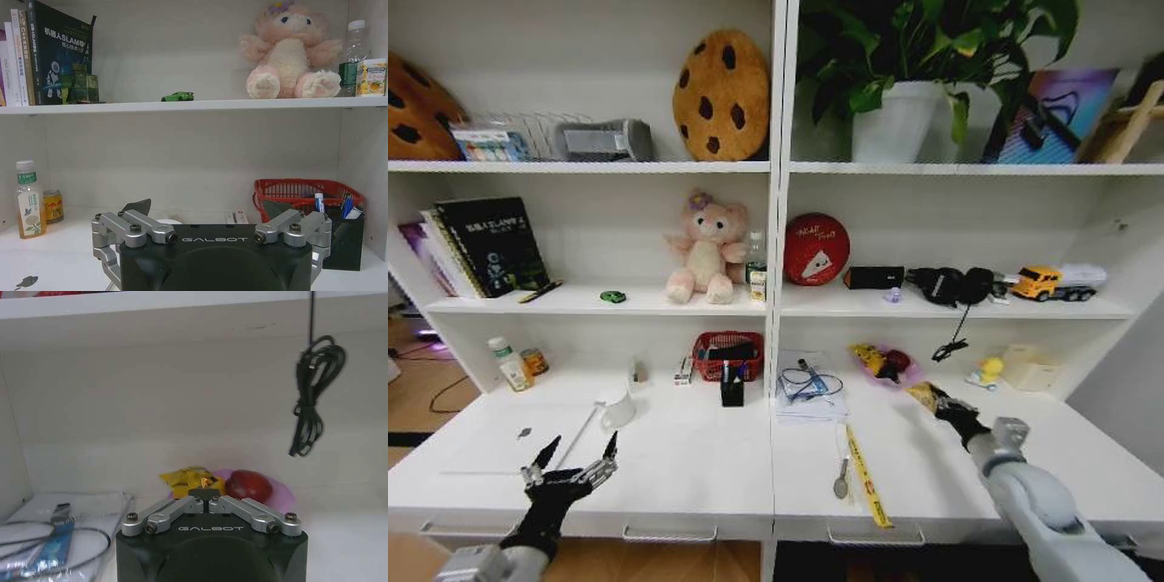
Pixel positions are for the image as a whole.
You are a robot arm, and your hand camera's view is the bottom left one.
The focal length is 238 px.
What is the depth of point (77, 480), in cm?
53.6
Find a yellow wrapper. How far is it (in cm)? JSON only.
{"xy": [187, 478], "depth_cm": 43.2}
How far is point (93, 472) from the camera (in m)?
0.532
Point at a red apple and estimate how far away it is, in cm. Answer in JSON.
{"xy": [249, 484], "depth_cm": 42.0}
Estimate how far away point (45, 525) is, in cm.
39.7
